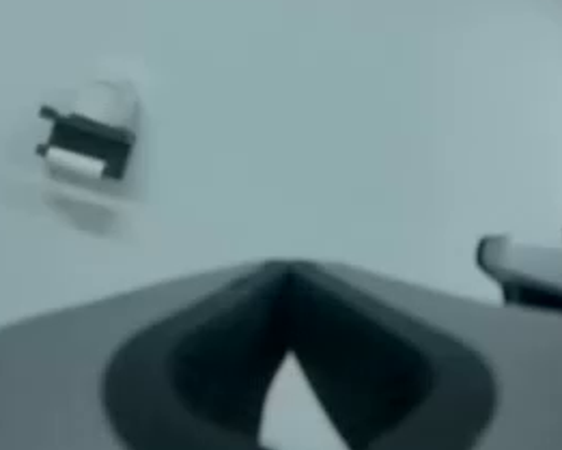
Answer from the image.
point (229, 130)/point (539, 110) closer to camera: Point (229, 130)
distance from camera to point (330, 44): 70 cm
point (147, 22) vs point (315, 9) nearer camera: Point (147, 22)
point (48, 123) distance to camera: 56 cm
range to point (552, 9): 101 cm
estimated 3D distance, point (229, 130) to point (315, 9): 39 cm
